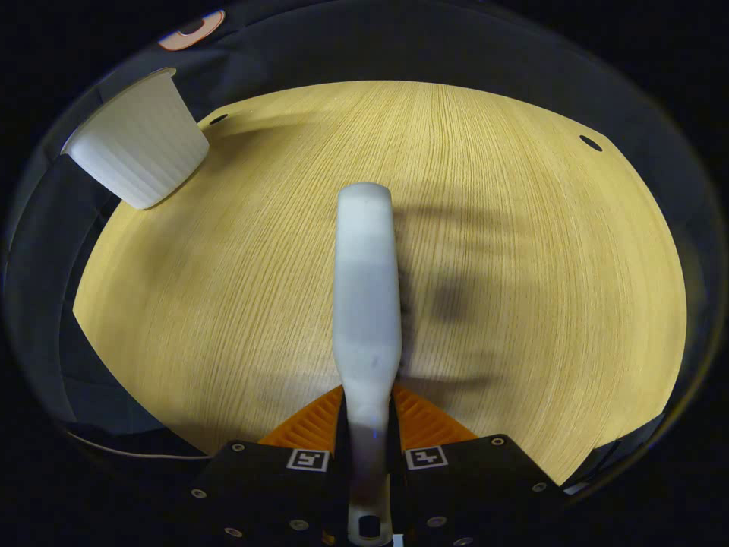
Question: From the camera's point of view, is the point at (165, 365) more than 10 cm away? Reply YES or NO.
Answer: YES

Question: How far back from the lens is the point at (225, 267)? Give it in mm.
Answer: 195 mm

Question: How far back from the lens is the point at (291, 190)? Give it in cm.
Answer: 22.2 cm

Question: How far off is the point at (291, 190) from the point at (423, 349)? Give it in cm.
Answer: 20.1 cm

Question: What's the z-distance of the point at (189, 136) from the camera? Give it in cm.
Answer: 22.3 cm

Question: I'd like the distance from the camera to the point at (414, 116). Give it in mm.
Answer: 262 mm

